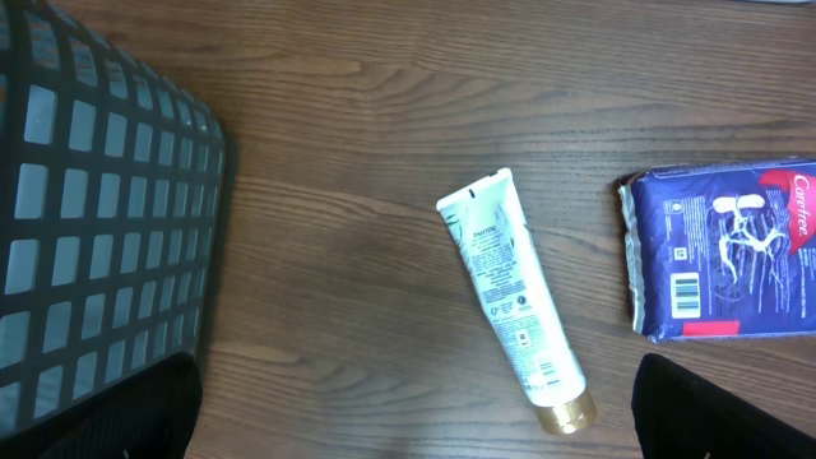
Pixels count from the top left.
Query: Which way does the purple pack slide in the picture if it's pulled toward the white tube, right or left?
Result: Left
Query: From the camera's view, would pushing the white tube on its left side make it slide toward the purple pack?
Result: Yes
